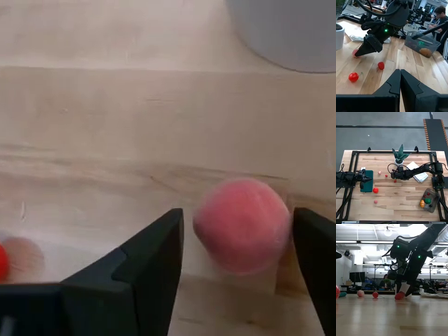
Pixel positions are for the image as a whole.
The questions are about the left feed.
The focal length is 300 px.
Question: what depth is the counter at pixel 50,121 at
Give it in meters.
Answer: 0.158

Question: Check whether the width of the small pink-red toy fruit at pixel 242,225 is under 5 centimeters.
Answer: yes

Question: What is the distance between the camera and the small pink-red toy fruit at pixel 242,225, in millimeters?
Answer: 96

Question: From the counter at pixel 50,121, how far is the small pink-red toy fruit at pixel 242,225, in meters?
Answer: 0.122

